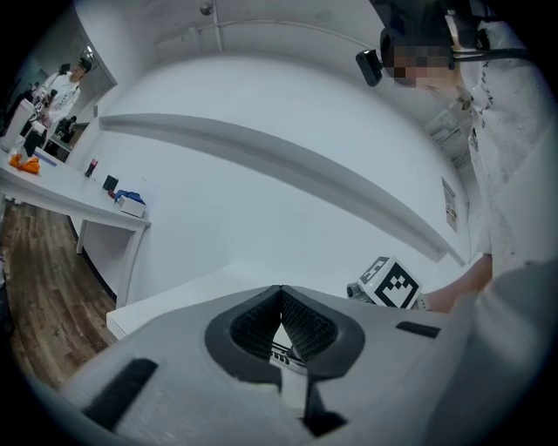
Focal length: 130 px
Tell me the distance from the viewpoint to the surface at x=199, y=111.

Roughly 65.2 centimetres.

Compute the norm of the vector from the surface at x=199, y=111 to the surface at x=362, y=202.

Roughly 126.3 centimetres.

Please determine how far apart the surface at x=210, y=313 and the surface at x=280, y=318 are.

Roughly 6.4 centimetres.

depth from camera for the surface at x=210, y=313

Roughly 6.3 centimetres.

